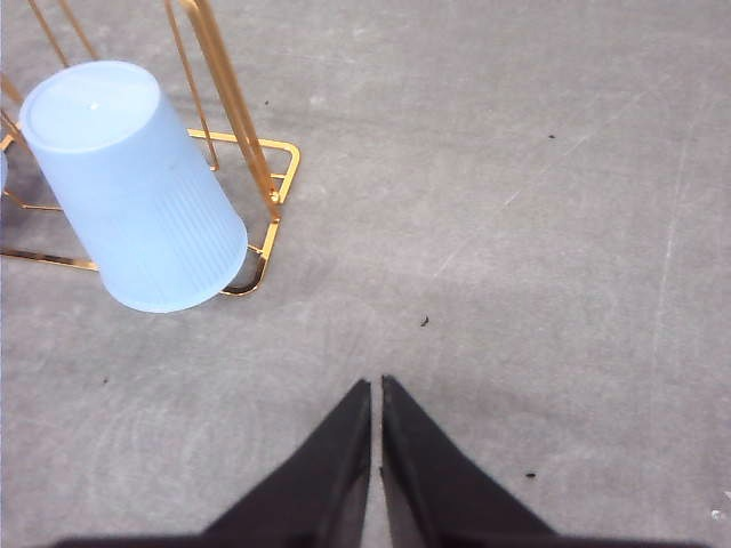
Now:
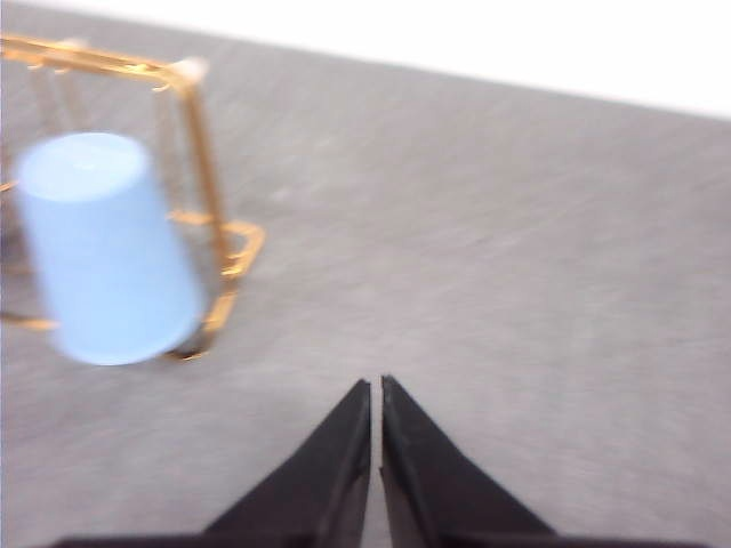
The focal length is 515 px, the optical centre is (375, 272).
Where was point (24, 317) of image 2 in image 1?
[70, 260]
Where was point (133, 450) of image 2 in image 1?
[198, 392]
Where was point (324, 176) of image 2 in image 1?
[365, 72]
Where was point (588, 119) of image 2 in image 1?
out of view
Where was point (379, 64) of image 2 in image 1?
out of view
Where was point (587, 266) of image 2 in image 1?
[679, 157]
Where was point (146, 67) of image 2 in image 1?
out of view
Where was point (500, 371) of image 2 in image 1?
[578, 289]
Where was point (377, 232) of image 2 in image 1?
[430, 135]
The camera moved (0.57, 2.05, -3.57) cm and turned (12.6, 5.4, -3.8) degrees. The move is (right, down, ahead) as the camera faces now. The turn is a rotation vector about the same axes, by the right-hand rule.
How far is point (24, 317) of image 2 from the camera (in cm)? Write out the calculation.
In image 1: (70, 260)
Lens distortion: small
Corrected for the turn = (70, 260) rotated by (-12.6, -5.4, 3.8) degrees = (-8, 354)
Shift in y = 354 - 317 = 37 px
Pixels from centre = 354 - 272 = 82 px
Depth = (focal length * move down - pixels from centre * move ahead) / shift = (515 * 2.05 - 82 * (-3.57)) / 37 = (1055.75 - (-292.74)) / 37 = 1348.49 / 37 = 36.4 cm
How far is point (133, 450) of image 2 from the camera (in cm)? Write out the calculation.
In image 1: (198, 392)
Lens distortion: small
Corrected for the turn = (198, 392) rotated by (-12.6, -5.4, 3.8) degrees = (112, 512)
Shift in y = 512 - 450 = 62 px
Pixels from centre = 512 - 272 = 240 px
Depth = (focal length * move down - pixels from centre * move ahead) / shift = (515 * 2.05 - 240 * (-3.57)) / 62 = (1055.75 - (-856.8)) / 62 = 1912.55 / 62 = 30.8 cm
